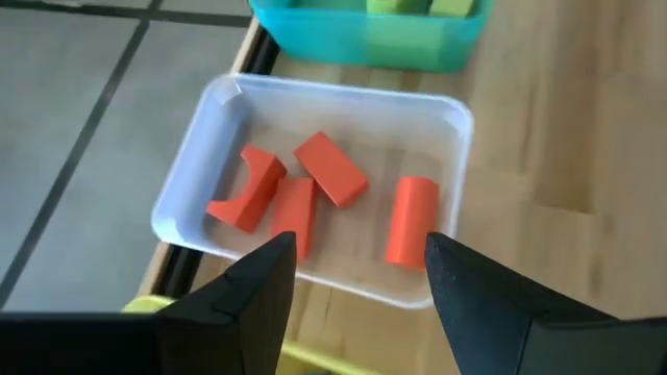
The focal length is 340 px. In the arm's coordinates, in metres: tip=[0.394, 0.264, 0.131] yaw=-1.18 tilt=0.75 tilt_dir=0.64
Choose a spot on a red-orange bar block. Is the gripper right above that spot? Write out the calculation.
Red-orange bar block: pixel (295, 208)
Where the gripper would land: (395, 289)
Gap right in the image ≈ -0.068 m
Gap up in the image ≈ 0.057 m
Image right, in the arm's axes = (cos(yaw), sin(yaw)) = (cos(-1.18), sin(-1.18)) = (0.381, -0.925)
Image up, in the arm's axes = (-sin(yaw), cos(yaw)) = (0.925, 0.381)
Move = gap right · image right + gap up · image up = -0.068 · (0.381, -0.925) + 0.057 · (0.925, 0.381) = (0.027, 0.085) m
New position = tip + move = (0.394, 0.264) + (0.027, 0.085) = (0.421, 0.349) m
Length of the move = √(0.027² + 0.085²) = 0.089 m
Lined up (within 0.02 m)? 0.089 ≥ 0.02, so no
